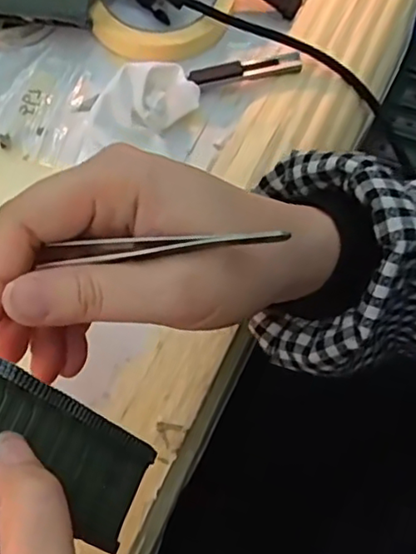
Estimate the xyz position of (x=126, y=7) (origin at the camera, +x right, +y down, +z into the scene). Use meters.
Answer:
(-0.059, -0.179, 0.429)

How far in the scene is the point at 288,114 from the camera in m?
0.385

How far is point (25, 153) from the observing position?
0.370 m

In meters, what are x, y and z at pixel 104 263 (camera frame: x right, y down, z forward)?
(-0.036, -0.004, 0.204)

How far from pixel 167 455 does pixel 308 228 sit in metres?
0.134

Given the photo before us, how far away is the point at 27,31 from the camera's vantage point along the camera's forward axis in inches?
15.72

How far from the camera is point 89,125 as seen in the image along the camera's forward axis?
0.358 m

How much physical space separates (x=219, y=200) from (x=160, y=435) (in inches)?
5.40

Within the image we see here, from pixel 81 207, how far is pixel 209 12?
0.248m

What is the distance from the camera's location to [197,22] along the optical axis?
40.7 cm

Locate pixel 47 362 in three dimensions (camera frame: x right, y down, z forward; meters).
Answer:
(-0.064, 0.034, 0.227)

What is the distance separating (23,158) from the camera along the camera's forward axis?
0.371 m

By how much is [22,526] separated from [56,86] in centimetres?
29.3

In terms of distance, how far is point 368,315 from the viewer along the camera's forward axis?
252 millimetres

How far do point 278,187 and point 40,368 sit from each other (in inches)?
5.48

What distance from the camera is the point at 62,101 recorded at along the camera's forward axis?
1.260 feet

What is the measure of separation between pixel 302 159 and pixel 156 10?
0.204 m

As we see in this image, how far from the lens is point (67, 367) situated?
0.232 metres
